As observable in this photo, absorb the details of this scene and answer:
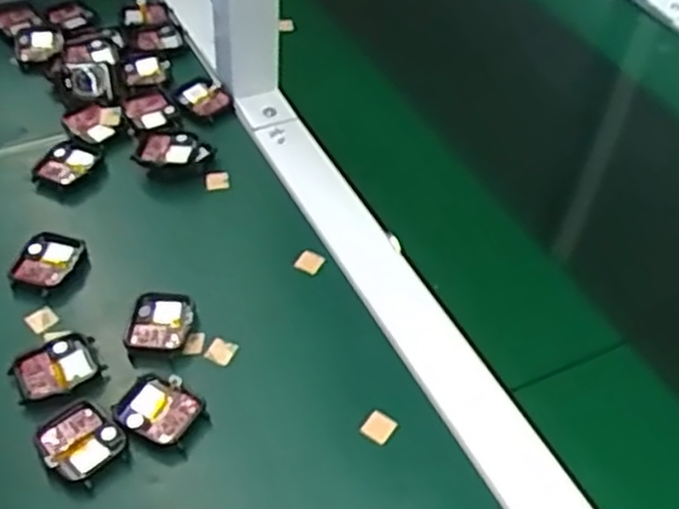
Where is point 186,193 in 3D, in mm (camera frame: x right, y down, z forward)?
(-110, -44, 573)

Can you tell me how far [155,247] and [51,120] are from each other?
0.158 metres

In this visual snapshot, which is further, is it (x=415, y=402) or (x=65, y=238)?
(x=65, y=238)

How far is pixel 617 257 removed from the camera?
86.3 cm

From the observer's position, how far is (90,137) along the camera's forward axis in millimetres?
591

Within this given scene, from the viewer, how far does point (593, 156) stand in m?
0.903

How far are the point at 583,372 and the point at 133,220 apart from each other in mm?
316

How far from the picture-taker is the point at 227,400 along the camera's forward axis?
1.512 feet

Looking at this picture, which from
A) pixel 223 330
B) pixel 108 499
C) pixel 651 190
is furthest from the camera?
pixel 651 190

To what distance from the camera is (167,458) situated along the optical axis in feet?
1.410

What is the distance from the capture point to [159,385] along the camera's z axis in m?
0.450

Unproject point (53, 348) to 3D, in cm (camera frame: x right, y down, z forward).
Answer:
(-16.7, 5.5, 46.4)

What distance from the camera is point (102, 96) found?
617 mm

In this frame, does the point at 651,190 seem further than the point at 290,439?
Yes

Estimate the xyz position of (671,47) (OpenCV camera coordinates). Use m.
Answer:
(0.336, -0.210, 0.789)

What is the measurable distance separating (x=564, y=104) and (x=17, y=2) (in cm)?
56.3

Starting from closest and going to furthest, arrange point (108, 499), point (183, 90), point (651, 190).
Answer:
point (108, 499)
point (183, 90)
point (651, 190)

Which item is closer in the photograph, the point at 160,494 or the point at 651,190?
the point at 160,494

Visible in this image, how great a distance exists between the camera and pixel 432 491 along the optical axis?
1.376 feet

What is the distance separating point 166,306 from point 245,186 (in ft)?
0.415

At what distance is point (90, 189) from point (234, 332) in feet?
0.543

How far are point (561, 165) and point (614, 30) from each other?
0.529 ft

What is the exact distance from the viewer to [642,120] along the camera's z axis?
0.861 metres
